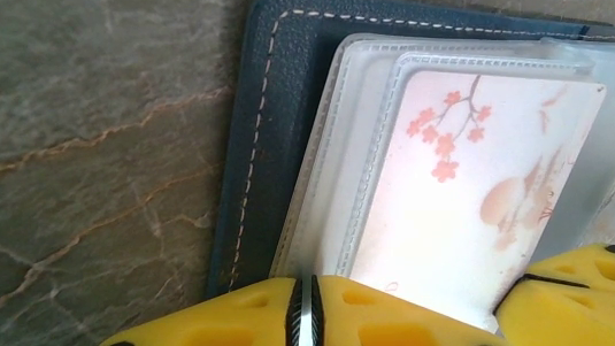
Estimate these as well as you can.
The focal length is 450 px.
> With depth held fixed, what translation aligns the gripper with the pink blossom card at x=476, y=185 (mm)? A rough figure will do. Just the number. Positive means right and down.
+38, -17
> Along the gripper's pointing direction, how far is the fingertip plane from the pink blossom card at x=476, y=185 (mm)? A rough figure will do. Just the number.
16
